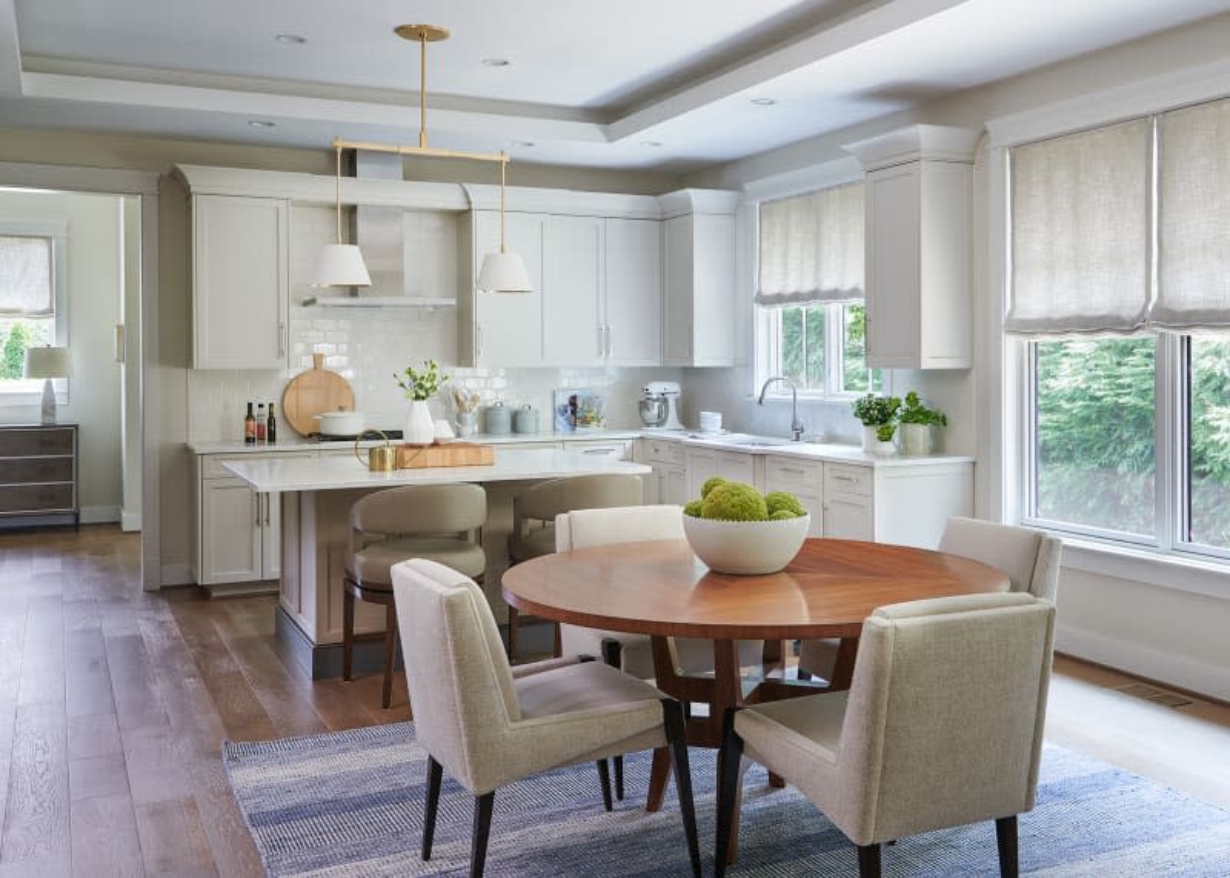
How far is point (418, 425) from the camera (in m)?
5.020
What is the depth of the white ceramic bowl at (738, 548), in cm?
298.2
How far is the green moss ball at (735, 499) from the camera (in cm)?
297.9
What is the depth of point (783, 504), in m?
3.045
